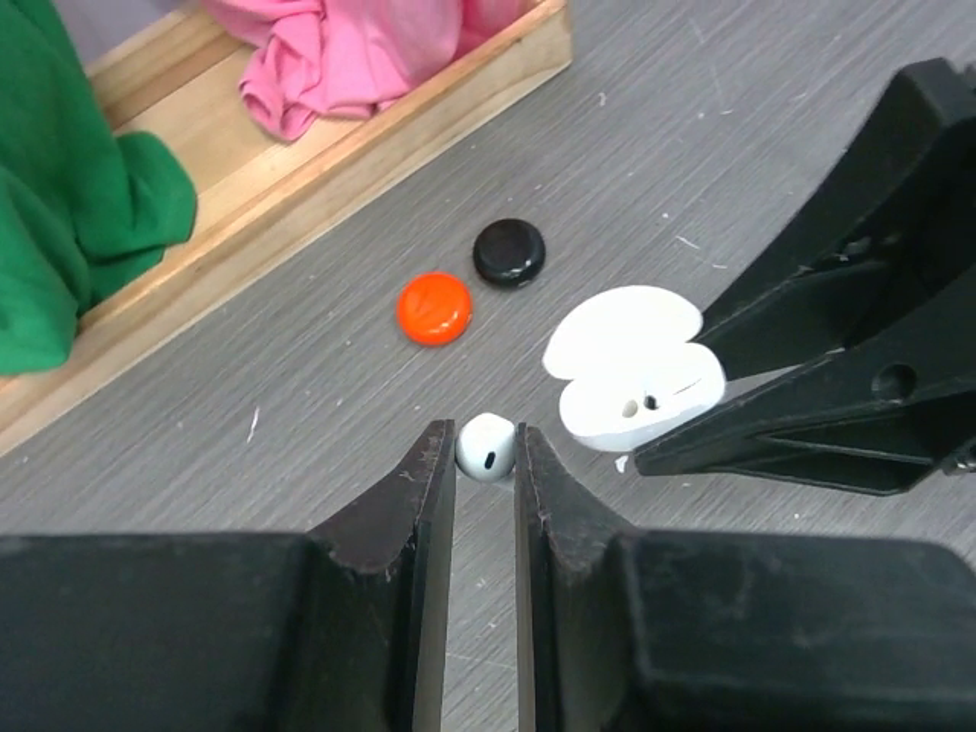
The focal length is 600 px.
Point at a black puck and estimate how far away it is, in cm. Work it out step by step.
Location: (510, 247)
Edge pixels: (473, 253), (545, 253)
Size in pixels = 545 − 473 = 72 px
Real size ≈ 4.7 cm
Depth = focal length × real size / size in pixels = 600 × 4.7 / 72 = 39.2 cm
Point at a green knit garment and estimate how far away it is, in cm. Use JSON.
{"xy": [96, 202], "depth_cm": 44.3}
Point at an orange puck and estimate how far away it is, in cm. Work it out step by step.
Location: (435, 308)
Edge pixels: (397, 308), (471, 308)
Size in pixels = 471 − 397 = 74 px
Real size ≈ 4.8 cm
Depth = focal length × real size / size in pixels = 600 × 4.8 / 74 = 38.9 cm
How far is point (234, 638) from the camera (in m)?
0.031
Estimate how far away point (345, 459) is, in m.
0.378
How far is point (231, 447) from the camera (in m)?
0.394
